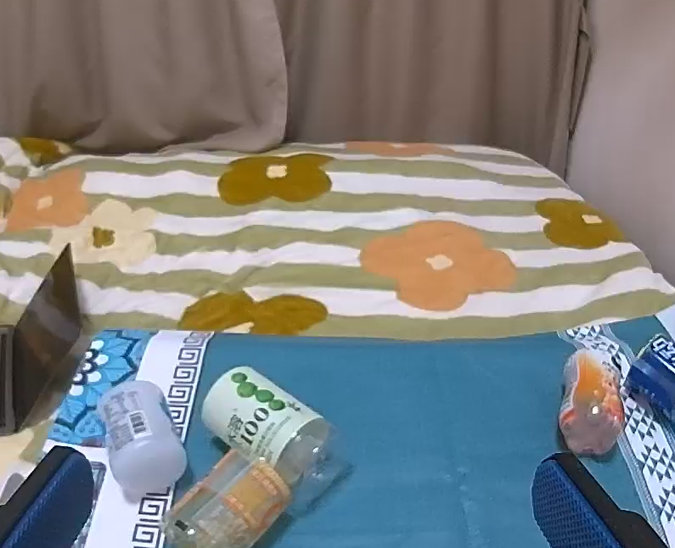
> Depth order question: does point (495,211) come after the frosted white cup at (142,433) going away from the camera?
Yes
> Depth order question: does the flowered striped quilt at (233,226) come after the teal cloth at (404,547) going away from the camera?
Yes
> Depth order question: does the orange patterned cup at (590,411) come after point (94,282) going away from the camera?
No
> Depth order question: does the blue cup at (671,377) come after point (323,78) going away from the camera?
No
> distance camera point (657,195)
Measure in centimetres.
112.6
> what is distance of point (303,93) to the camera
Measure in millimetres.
1478
